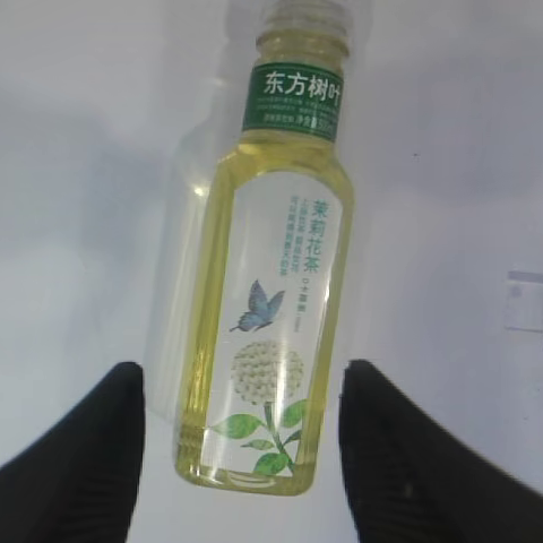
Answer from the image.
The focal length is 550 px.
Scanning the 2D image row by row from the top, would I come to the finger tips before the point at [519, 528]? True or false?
true
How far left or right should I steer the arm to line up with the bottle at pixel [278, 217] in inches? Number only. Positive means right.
+0.6
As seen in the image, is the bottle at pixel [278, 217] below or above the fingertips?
above
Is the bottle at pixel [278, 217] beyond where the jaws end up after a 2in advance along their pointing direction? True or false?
true
